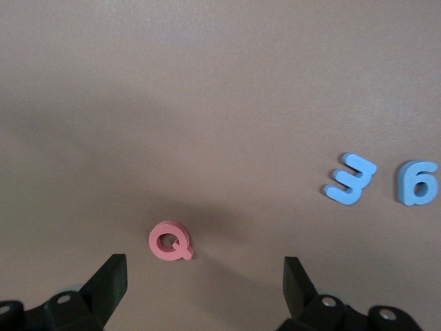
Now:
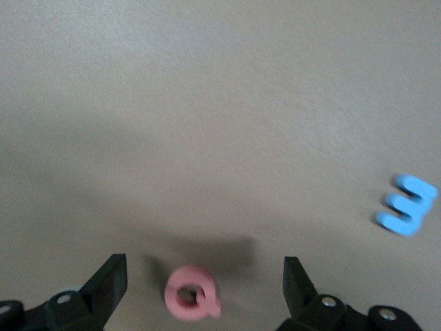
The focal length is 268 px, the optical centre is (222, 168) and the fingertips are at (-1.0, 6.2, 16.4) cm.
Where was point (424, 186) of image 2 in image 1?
[364, 163]
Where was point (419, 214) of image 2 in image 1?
[359, 186]
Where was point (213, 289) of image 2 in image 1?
[185, 239]
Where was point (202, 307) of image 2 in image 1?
[177, 251]
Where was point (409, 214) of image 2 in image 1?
[350, 186]
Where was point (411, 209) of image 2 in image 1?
[352, 182]
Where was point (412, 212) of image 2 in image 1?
[353, 184]
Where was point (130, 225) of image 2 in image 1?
[123, 185]
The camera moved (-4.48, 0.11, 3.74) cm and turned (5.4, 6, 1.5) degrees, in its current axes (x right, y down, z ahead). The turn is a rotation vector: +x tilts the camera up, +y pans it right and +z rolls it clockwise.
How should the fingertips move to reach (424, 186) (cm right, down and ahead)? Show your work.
In image 1: (364, 163)
Lens distortion: small
With the camera's turn undone = (364, 163) rotated by (-5.4, -6, -1.5) degrees = (330, 185)
Parallax in x = 330 - 424 = -94 px
Pixels from centre = 330 - 222 = 108 px
Depth = (focal length * move right - pixels from centre * move ahead) / parallax = (268 * (-4.48) - 108 * 3.74) / (-94) = (-1200.64 - 403.92) / (-94) = -1604.56 / (-94) = 17.1 cm
Right of the camera ≈ 13.1 cm
Down from the camera ≈ 1.2 cm
Offset = (right, down, depth) - fingertips = (13.1, 1.2, 17.1) - (-1.0, 6.2, 16.4) = (14.1, -5.0, 0.7) cm
Between the fingers? no
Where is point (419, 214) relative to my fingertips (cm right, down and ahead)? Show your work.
In image 1: (359, 186)
Lens distortion: small
With the camera's turn undone = (359, 186) rotated by (-5.4, -6, -1.5) degrees = (327, 207)
Parallax in x = 327 - 419 = -92 px
Pixels from centre = 327 - 222 = 105 px
Depth = (focal length * move right - pixels from centre * move ahead) / parallax = (268 * (-4.48) - 105 * 3.74) / (-92) = (-1200.64 - 392.7) / (-92) = -1593.34 / (-92) = 17.3 cm
Right of the camera ≈ 12.9 cm
Down from the camera ≈ 3.0 cm
Offset = (right, down, depth) - fingertips = (12.9, 3.0, 17.3) - (-1.0, 6.2, 16.4) = (13.9, -3.2, 0.9) cm
Between the fingers? no
